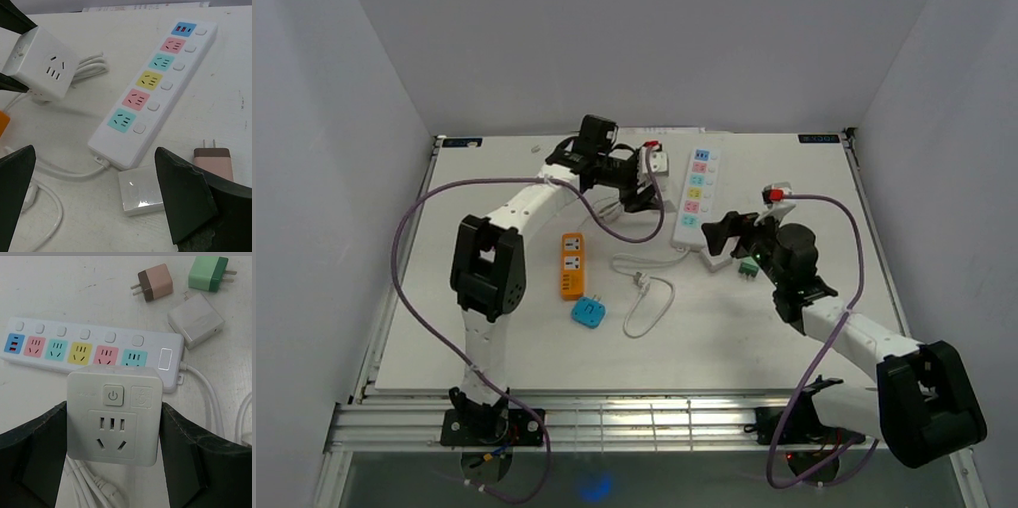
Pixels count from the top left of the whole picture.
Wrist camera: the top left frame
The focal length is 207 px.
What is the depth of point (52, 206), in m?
0.311
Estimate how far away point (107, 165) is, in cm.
30.1
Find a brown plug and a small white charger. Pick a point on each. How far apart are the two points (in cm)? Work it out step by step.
Brown plug: pixel (213, 160), depth ≈ 25.0 cm
Small white charger: pixel (142, 191), depth ≈ 25.6 cm
Difference across the image ≈ 9.5 cm
Depth difference = 25.6 − 25.0 = 0.6 cm
Distance = √(difference across the image² + depth difference²) = √(9.5² + 0.6²) = 9.5 cm
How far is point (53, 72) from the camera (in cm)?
22.7
